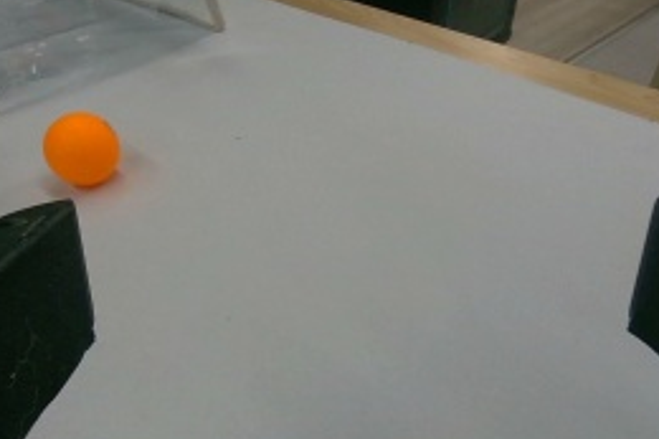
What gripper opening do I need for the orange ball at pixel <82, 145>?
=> roughly 0.038 meters
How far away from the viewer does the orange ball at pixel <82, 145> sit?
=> 0.294 meters from the camera.
